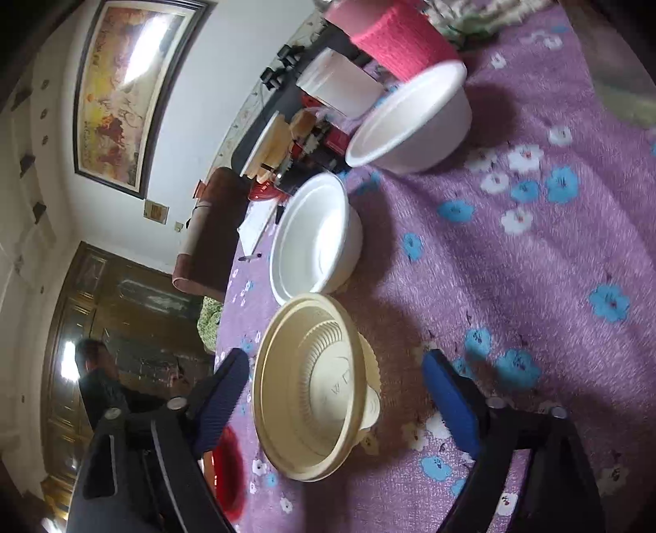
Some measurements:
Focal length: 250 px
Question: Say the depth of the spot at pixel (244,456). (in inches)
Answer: Its depth is about 11.4 inches.

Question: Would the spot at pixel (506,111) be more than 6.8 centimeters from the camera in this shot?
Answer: yes

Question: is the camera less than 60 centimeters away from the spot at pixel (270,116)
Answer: no

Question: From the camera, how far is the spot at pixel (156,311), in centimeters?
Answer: Somewhere near 268.1 centimeters.

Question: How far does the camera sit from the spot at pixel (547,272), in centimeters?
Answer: Estimated at 9.5 centimeters.

